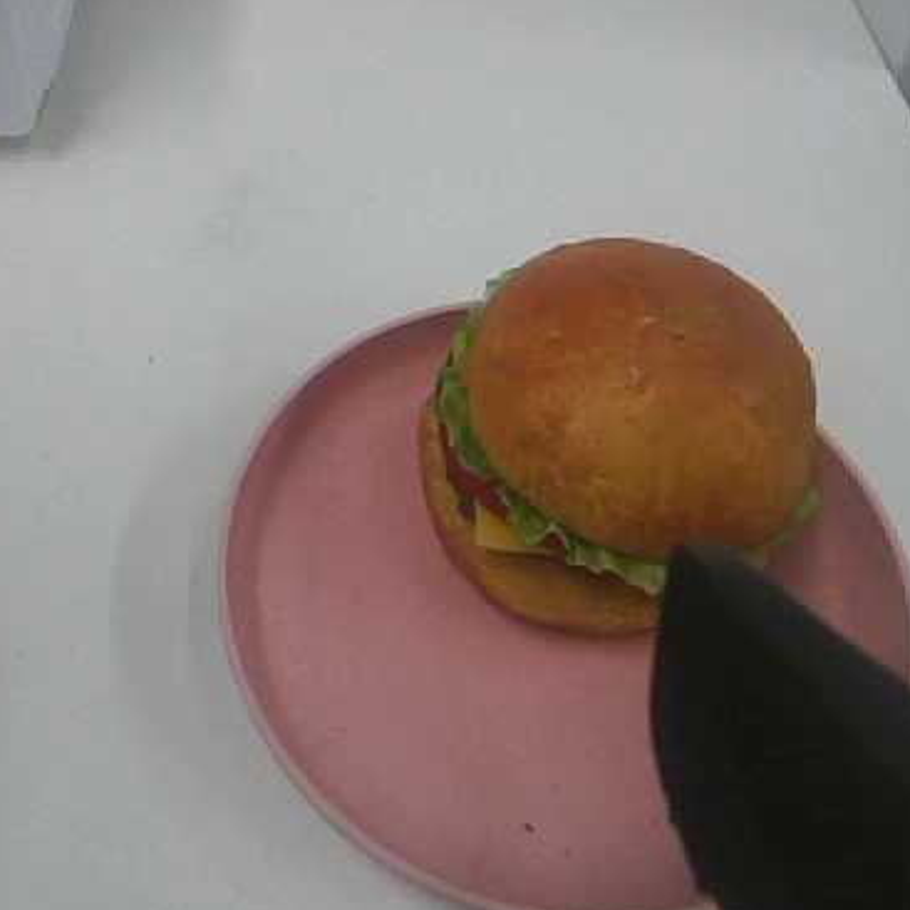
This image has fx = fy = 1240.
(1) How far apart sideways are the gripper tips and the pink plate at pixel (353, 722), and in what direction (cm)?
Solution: right: 1.1 centimeters
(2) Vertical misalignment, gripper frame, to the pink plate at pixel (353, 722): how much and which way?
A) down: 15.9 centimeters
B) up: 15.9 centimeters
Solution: A)
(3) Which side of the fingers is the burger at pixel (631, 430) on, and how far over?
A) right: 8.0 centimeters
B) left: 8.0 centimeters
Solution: A)
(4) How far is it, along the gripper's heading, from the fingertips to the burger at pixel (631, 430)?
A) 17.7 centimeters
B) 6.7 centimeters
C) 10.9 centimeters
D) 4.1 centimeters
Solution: A)
